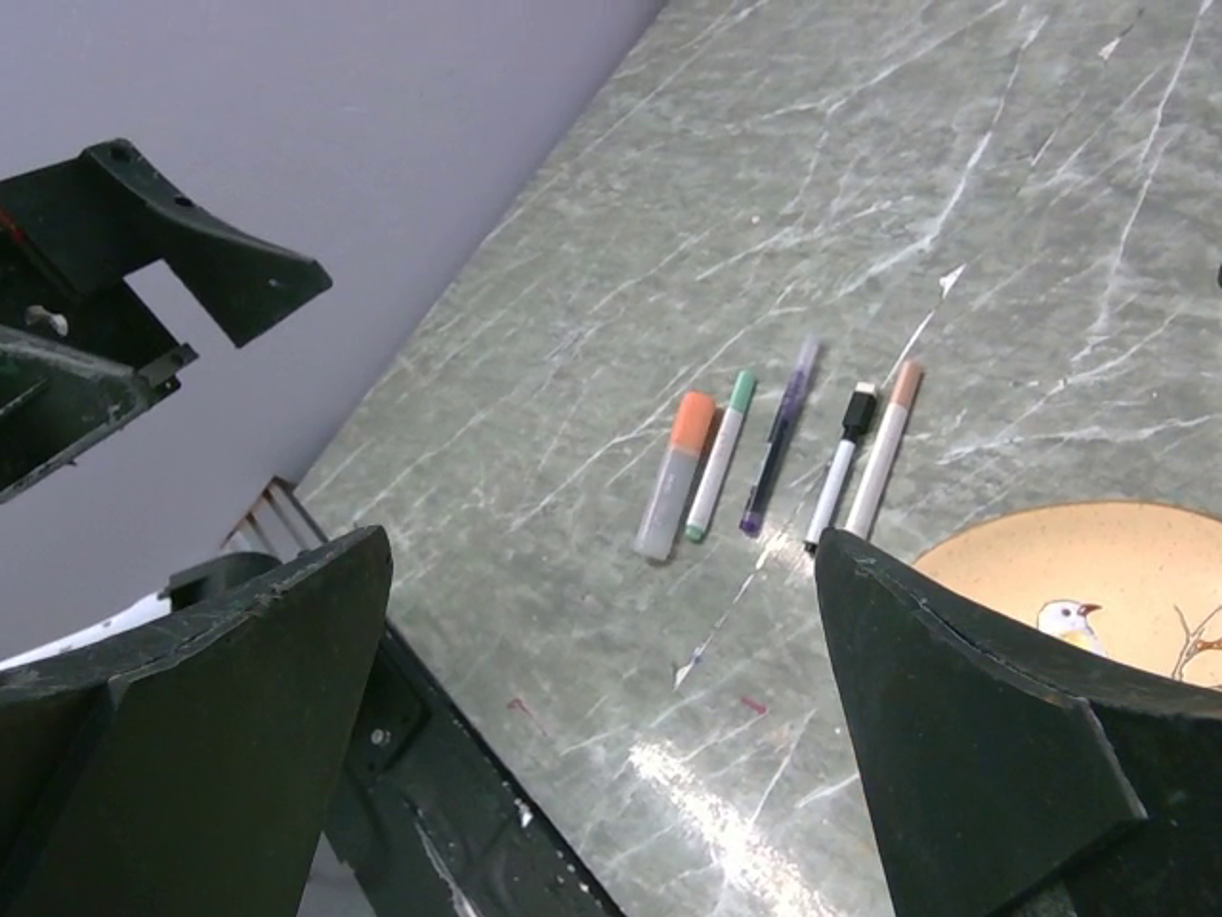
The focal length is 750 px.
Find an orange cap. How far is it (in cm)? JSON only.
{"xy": [697, 409], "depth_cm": 51.6}
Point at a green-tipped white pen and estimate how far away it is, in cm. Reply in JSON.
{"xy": [745, 386], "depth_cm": 51.5}
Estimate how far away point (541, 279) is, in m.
0.72
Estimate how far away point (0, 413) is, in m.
0.26
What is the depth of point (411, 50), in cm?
72.9
